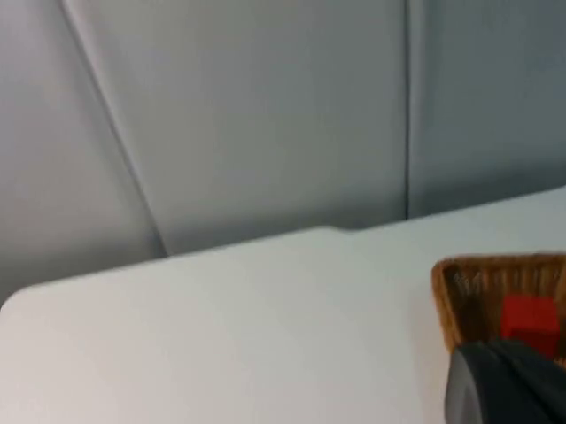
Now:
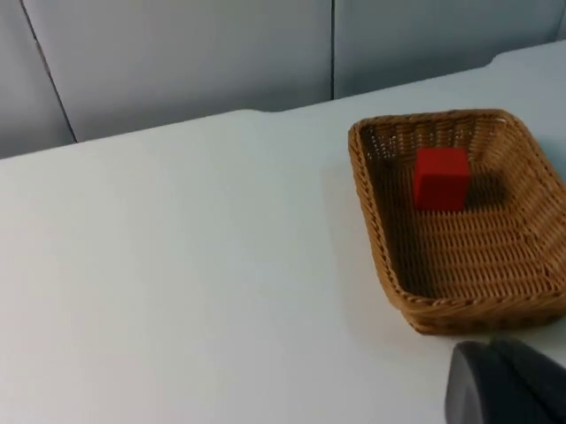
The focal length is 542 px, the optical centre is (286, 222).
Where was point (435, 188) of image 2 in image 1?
[523, 340]
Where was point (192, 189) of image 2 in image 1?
[275, 318]
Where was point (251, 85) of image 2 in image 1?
[328, 203]
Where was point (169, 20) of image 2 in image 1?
[256, 153]
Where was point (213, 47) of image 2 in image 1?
[294, 173]
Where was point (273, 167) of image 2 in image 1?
[353, 296]
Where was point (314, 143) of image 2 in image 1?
[392, 269]
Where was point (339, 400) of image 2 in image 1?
out of view
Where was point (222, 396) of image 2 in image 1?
out of view
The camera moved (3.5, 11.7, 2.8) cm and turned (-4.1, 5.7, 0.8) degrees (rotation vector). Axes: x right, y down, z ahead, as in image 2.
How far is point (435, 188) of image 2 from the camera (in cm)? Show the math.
Match in image 1: (523, 340)
Lens distortion: small
Corrected for the turn = (523, 340) rotated by (4.1, -5.7, -0.8) degrees = (460, 294)
Shift in y = 294 - 188 = 106 px
Pixels from centre = 294 - 222 = 72 px
Depth = (focal length × move down - pixels from centre × move ahead) / shift = (542 × 11.7 - 72 × 2.8) / 106 = (6341.4 - 201.6) / 106 = 6139.8 / 106 = 57.9 cm
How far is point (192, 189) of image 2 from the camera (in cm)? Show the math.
Match in image 1: (275, 318)
Lens distortion: small
Corrected for the turn = (275, 318) rotated by (4.1, -5.7, -0.8) degrees = (222, 279)
Shift in y = 279 - 189 = 90 px
Pixels from centre = 279 - 222 = 57 px
Depth = (focal length × move down - pixels from centre × move ahead) / shift = (542 × 11.7 - 57 × 2.8) / 90 = (6341.4 - 159.6) / 90 = 6181.8 / 90 = 68.7 cm
